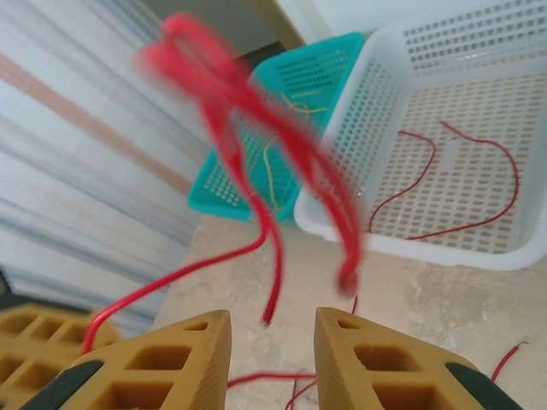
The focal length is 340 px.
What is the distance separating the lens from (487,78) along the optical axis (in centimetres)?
46.7

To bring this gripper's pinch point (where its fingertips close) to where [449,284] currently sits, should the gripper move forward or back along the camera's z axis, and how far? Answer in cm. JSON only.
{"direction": "forward", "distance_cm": 28.4}

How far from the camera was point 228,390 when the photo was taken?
493 mm

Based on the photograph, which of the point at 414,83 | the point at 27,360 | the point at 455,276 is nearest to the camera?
the point at 27,360

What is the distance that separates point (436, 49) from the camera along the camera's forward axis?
0.489 metres

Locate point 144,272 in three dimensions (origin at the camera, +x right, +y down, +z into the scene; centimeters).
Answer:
(-27.9, 15.4, 73.8)

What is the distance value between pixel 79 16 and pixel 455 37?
2.140 ft

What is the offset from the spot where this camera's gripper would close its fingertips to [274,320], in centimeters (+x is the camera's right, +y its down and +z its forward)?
(0.4, 14.2, 40.9)

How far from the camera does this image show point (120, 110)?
69.2cm

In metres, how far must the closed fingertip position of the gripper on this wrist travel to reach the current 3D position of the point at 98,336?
0.076

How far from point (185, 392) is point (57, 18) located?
2.492 feet

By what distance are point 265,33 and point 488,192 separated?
2621 mm

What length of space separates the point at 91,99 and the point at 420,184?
0.613 meters

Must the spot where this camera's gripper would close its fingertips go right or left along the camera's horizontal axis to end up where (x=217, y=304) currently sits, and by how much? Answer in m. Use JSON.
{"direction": "left", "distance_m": 0.096}

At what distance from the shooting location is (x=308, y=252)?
526mm

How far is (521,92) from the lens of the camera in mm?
427

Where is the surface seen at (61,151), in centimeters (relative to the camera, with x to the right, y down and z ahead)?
(-39.0, -9.5, 62.0)

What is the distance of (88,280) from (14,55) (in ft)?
1.375

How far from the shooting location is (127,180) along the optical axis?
70.9 centimetres

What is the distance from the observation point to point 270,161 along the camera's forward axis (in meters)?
0.689

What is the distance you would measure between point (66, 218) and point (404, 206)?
1.944 ft

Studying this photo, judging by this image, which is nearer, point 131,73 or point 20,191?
point 20,191

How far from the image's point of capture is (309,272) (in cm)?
50.6

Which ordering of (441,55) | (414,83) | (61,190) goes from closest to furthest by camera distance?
(441,55)
(414,83)
(61,190)

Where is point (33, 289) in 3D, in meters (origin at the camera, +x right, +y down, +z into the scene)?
(-0.424, 0.154, 0.595)

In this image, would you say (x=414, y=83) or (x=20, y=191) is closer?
(x=414, y=83)

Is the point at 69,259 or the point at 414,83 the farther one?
the point at 69,259
